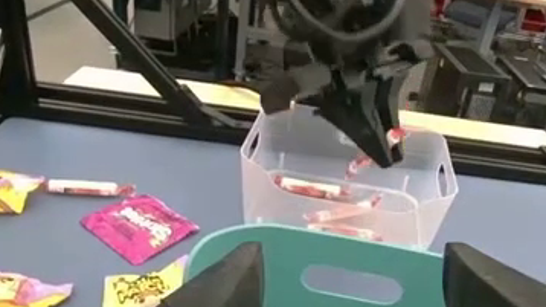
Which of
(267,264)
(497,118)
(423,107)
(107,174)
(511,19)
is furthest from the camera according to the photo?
(511,19)

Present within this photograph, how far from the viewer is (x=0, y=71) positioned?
23.06 inches

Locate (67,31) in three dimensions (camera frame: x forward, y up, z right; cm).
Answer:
(334.2, 78.7, -132.0)

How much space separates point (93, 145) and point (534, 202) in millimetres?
514

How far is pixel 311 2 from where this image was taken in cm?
38.9

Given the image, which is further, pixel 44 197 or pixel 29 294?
pixel 44 197

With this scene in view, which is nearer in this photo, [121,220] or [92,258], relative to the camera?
[92,258]

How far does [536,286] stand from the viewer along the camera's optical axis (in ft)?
0.262

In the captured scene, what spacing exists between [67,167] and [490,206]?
1.520 feet

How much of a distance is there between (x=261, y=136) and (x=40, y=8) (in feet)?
12.261

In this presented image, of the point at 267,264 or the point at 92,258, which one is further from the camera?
the point at 92,258

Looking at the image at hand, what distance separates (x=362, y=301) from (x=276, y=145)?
29.1 centimetres

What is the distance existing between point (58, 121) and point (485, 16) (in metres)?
3.108

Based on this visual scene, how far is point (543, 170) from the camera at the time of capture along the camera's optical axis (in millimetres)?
605

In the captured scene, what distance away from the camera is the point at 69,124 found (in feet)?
2.002

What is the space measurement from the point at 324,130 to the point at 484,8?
10.268 feet

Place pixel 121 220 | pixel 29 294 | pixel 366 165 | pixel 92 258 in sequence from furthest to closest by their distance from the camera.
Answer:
pixel 366 165 > pixel 121 220 > pixel 92 258 > pixel 29 294

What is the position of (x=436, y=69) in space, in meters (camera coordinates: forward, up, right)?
(2.339, 0.402, 0.790)

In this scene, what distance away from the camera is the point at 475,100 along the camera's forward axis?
2109 mm

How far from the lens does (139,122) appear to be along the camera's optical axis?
0.610 meters

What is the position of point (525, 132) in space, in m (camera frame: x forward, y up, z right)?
(0.753, 0.034, 0.399)

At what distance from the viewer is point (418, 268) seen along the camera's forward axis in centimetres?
27.8

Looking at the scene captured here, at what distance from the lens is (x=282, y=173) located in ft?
1.832
